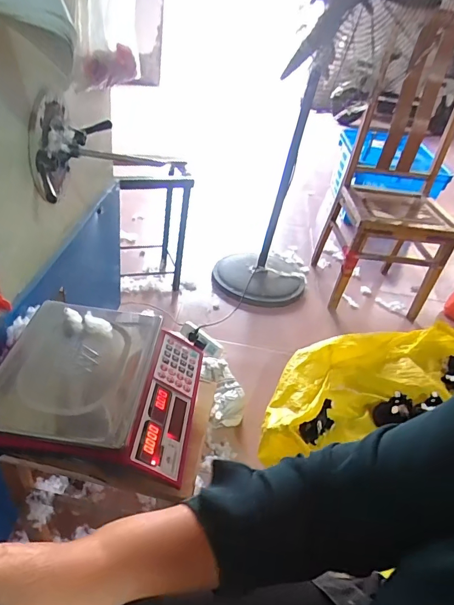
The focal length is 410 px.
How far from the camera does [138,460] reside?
54.4 centimetres

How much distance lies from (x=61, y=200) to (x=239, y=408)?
0.76m

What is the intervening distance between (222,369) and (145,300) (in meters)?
0.54

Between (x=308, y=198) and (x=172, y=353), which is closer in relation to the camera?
(x=172, y=353)

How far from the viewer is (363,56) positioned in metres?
1.56

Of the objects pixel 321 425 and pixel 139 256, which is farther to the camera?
pixel 139 256

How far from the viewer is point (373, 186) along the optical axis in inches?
77.25

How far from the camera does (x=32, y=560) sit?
214 millimetres

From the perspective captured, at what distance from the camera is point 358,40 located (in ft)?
4.88

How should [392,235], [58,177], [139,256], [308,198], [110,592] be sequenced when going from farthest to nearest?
[308,198], [139,256], [392,235], [58,177], [110,592]

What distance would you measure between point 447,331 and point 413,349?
0.479ft

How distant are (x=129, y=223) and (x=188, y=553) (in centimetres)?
212.6

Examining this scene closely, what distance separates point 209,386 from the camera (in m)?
0.78

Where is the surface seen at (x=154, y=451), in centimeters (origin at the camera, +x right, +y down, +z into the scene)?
(-10.5, 22.0, 57.1)

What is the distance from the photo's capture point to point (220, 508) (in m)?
0.28

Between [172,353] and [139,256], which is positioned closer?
[172,353]

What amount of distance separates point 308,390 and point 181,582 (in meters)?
1.01

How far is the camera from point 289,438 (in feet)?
3.40

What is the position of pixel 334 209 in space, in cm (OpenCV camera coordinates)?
(46.0, -38.8, 195.3)

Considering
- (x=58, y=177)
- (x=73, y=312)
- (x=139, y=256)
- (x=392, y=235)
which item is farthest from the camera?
(x=139, y=256)

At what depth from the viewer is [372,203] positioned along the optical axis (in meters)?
1.85

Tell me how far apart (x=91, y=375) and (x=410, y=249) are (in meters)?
2.18

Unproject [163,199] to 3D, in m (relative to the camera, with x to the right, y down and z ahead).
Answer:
(-0.332, -0.503, 2.175)
